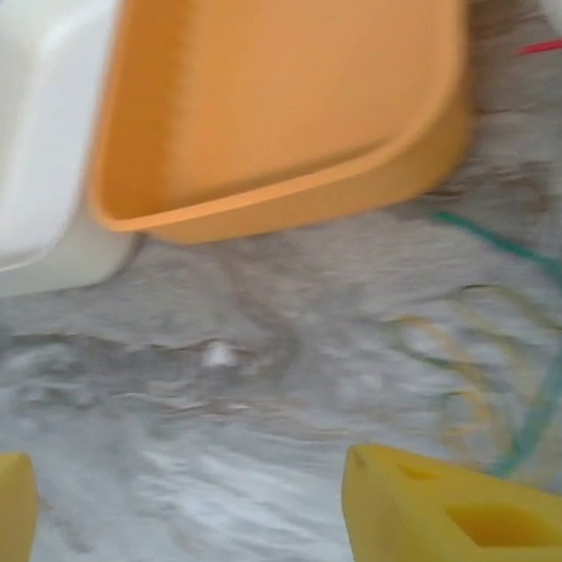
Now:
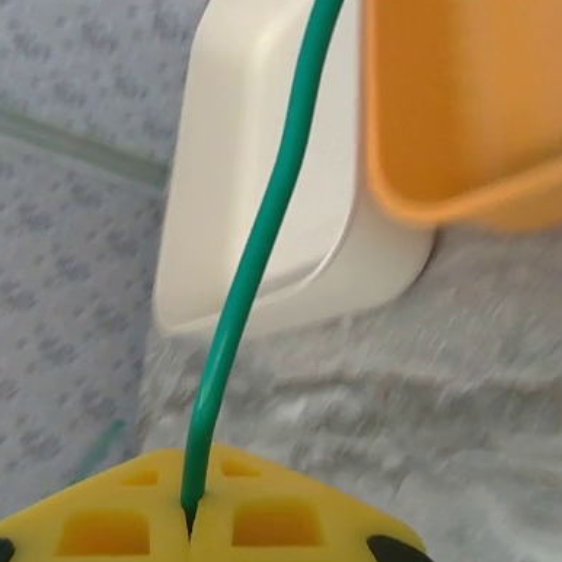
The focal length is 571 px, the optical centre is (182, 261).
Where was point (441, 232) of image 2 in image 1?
[144, 235]
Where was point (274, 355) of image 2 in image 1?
[15, 314]
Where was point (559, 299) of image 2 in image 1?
[197, 294]
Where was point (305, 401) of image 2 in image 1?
[34, 352]
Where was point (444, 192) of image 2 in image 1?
[142, 210]
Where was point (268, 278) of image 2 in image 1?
[21, 250]
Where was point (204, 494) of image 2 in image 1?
on the gripper
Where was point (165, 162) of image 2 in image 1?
out of view
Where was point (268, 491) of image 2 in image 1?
on the gripper
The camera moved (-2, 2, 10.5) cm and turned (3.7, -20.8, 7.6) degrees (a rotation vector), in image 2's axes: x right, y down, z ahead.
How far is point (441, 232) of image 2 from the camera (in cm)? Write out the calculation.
In image 1: (144, 235)
Lens distortion: small
Without the rotation = (144, 235) rotated by (-3.7, 20.8, -7.6) degrees = (355, 263)
Parallax in x = 355 - 441 = -86 px
Pixels from centre = 355 - 182 = 173 px
Depth = (focal length × move right - pixels from centre × move ahead) / parallax = (571 × (-2) - 173 × 10.5) / (-86) = (-1142 - 1816.5) / (-86) = -2958.5 / (-86) = 34.4 cm
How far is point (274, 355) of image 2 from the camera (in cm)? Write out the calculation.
In image 1: (15, 314)
Lens distortion: small
Without the rotation = (15, 314) rotated by (-3.7, 20.8, -7.6) degrees = (237, 357)
Parallax in x = 237 - 274 = -37 px
Pixels from centre = 237 - 182 = 55 px
Depth = (focal length × move right - pixels from centre × move ahead) / parallax = (571 × (-2) - 55 × 10.5) / (-37) = (-1142 - 577.5) / (-37) = -1719.5 / (-37) = 46.5 cm
